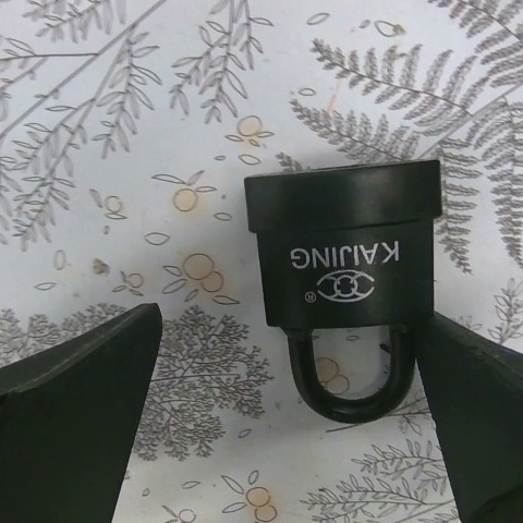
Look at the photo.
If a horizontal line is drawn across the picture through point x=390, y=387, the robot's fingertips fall above it.
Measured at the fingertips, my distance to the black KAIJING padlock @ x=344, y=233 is 4.3 centimeters.
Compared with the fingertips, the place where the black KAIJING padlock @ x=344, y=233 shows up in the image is higher.
